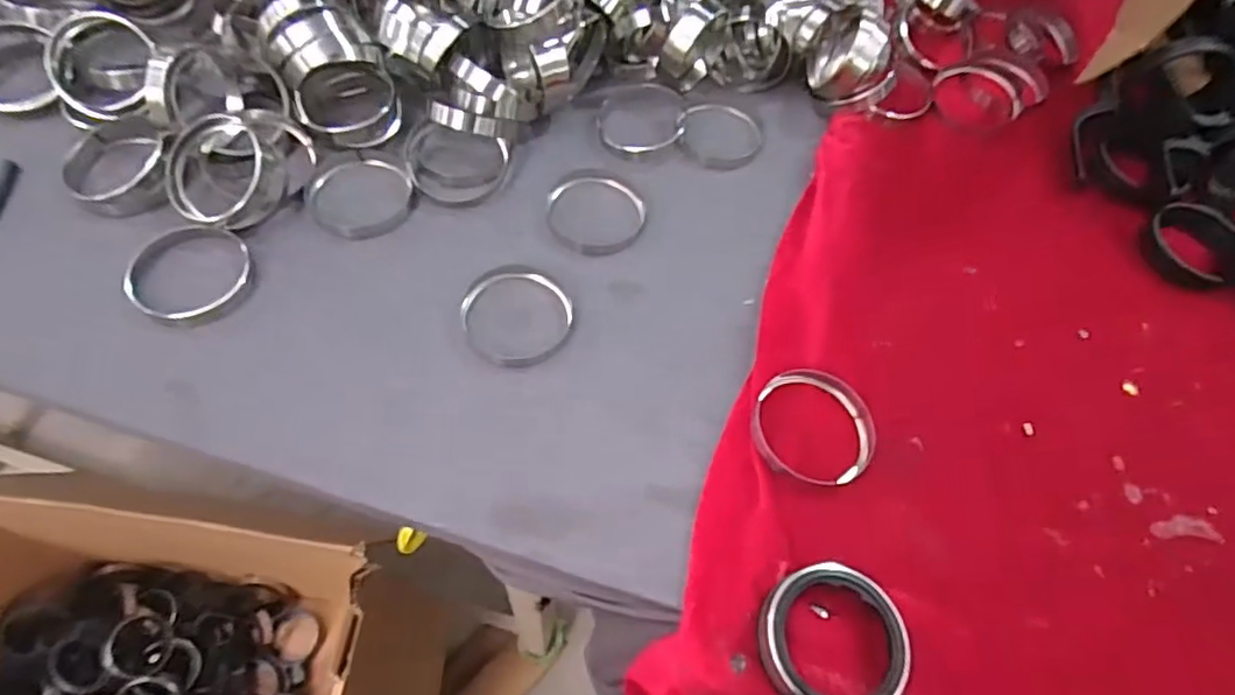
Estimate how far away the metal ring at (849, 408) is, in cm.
39.9
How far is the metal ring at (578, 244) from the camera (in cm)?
49.2
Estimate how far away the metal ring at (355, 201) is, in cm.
47.9
